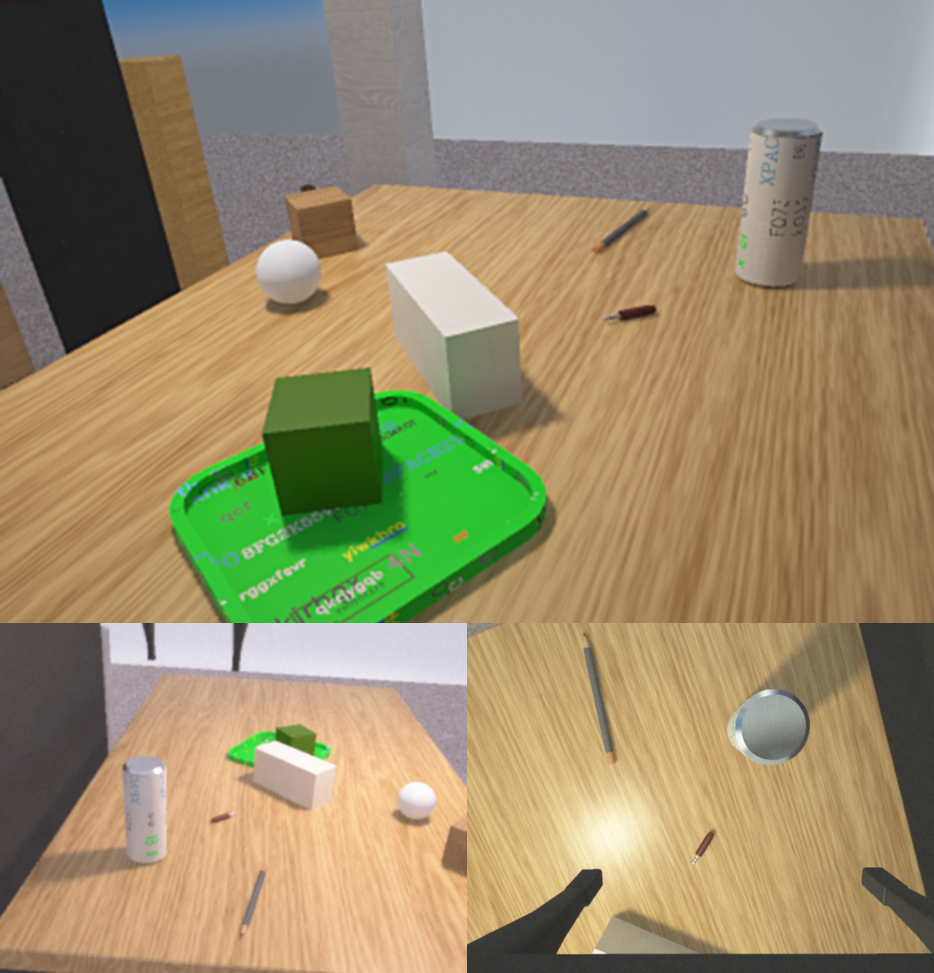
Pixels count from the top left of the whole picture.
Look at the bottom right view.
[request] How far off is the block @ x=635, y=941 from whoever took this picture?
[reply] 0.39 m
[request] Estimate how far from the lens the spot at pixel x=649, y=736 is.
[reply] 0.37 m
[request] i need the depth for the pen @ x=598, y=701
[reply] 0.35 m
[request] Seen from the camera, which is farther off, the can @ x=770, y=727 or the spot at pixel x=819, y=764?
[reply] The spot at pixel x=819, y=764
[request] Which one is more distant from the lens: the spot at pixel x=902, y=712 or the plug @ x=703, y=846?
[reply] The spot at pixel x=902, y=712
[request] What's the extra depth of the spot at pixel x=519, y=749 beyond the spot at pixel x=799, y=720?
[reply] 0.15 m
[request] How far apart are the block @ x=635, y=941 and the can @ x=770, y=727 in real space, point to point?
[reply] 0.30 m
